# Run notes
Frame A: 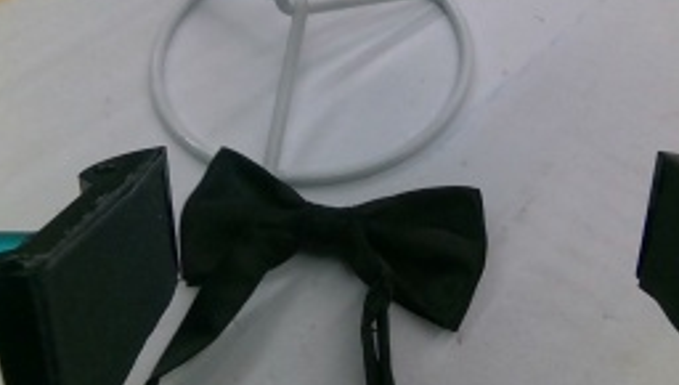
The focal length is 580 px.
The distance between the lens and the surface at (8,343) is 2.5 inches.
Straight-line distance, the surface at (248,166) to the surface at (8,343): 5.4 inches.
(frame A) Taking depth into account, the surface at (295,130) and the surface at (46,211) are 3.8 inches apart.
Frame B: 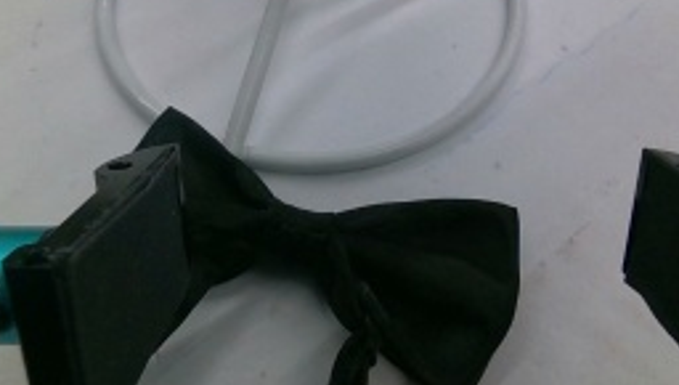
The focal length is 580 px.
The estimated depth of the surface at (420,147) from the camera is 6.3 inches.
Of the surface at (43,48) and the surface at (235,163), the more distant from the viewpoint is the surface at (43,48).
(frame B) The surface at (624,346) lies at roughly 5.5 inches from the camera.
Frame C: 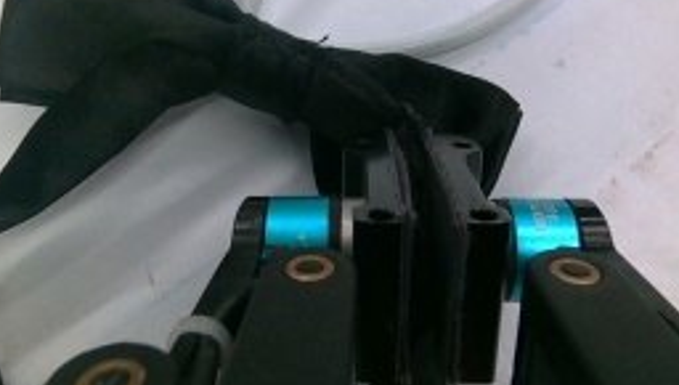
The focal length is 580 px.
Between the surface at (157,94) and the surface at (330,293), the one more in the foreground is the surface at (330,293).
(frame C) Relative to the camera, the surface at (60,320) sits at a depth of 4.5 inches.
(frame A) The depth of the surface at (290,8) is 8.8 inches.
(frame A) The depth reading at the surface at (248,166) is 7.8 inches.
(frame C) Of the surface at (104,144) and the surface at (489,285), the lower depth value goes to the surface at (489,285).
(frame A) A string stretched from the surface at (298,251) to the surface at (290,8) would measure 3.8 inches.
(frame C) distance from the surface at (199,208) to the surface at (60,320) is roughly 1.3 inches
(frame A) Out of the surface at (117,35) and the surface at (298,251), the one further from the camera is the surface at (117,35).
